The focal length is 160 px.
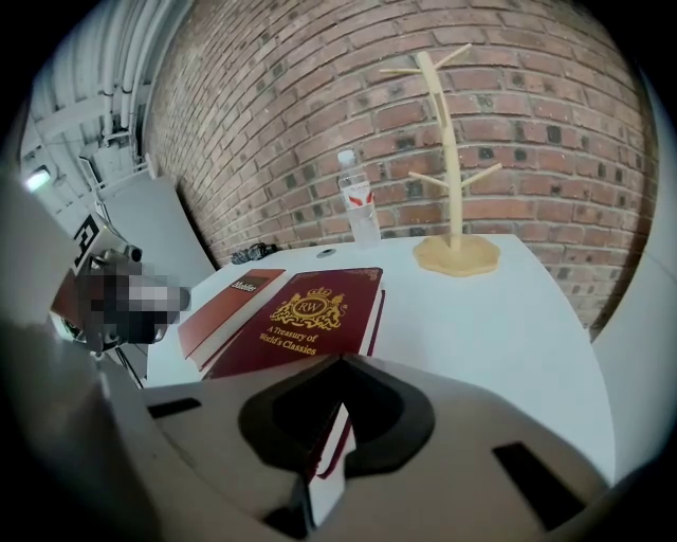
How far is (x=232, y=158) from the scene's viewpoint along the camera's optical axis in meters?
0.484

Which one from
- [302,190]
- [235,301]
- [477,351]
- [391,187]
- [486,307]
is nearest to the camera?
[477,351]

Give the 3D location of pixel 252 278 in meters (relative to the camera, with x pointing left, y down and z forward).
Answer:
(0.211, 0.007, 0.348)

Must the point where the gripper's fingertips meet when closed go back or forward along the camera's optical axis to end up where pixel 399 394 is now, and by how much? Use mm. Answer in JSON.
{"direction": "back", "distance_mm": 49}

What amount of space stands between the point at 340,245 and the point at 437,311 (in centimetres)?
34.9

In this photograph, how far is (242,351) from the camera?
14.3 centimetres

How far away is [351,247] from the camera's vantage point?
1.417 feet

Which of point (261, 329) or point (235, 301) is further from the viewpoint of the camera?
point (235, 301)

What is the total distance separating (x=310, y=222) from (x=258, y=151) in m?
0.315

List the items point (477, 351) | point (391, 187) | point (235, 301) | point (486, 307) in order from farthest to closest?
point (391, 187) → point (235, 301) → point (486, 307) → point (477, 351)

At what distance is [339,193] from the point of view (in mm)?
418

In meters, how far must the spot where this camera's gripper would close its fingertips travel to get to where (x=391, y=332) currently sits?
0.093

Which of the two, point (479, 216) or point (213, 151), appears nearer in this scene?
point (479, 216)

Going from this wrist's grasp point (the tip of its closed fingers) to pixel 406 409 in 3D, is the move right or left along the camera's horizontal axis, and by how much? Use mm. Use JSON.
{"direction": "right", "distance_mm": 31}

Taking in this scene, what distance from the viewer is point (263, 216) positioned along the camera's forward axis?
0.594 m

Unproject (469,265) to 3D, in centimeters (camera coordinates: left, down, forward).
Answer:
(-19.5, -1.6, 20.9)

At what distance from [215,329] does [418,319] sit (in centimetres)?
30.2

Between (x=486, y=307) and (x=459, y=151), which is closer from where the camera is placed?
(x=486, y=307)

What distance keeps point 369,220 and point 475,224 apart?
25.9 centimetres

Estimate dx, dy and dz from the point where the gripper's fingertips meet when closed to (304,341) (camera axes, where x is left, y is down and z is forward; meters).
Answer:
(0.028, 0.007, 0.032)

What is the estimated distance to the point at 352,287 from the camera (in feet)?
0.618

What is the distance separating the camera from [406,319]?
0.182 metres

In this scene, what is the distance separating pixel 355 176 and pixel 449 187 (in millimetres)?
180

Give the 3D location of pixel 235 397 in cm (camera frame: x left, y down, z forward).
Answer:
(4.4, 5.0, 4.9)

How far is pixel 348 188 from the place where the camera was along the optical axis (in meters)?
0.309

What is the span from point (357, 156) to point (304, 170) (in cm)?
16.8

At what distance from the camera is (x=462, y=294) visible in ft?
0.593
